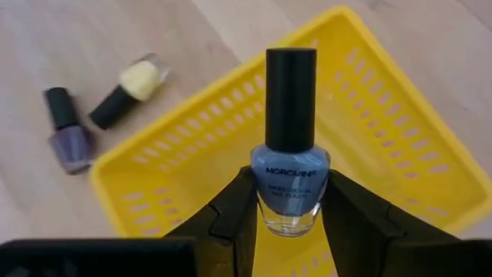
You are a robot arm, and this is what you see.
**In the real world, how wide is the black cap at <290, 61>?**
0.015 m

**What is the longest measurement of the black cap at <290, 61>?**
0.032 m

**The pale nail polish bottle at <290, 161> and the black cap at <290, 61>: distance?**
0.031 m

